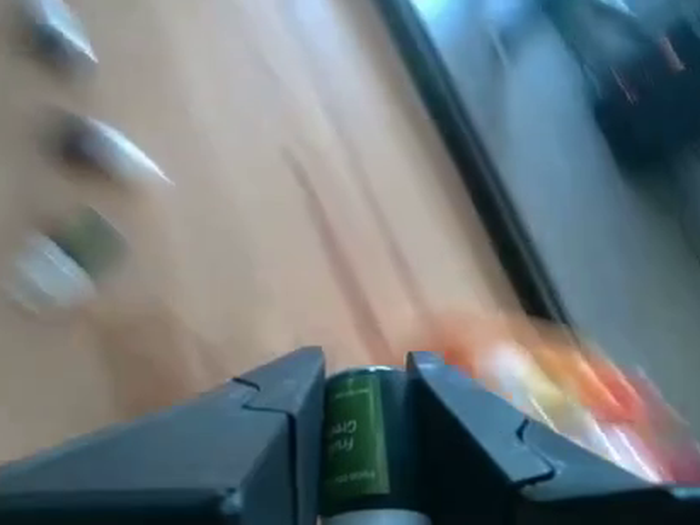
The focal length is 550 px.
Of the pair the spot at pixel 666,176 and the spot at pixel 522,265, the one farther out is the spot at pixel 666,176.
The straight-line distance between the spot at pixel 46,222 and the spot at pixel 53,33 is 3.7 inches.
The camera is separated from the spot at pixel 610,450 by 8.1 inches.
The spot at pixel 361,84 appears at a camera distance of 15.4 inches.
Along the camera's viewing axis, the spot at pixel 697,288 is 101.1 inches out.
